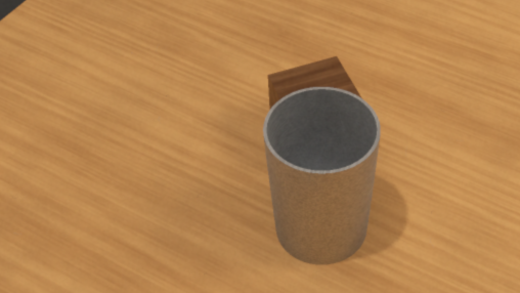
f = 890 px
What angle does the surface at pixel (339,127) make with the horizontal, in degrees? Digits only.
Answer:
88
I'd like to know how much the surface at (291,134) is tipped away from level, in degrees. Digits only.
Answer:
88
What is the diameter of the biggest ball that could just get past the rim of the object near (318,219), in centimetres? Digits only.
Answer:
4.6
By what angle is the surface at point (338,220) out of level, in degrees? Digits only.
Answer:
87
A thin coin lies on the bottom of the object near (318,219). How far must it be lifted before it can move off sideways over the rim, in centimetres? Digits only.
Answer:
6.1
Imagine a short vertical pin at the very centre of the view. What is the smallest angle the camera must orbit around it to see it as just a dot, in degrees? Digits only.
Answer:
41
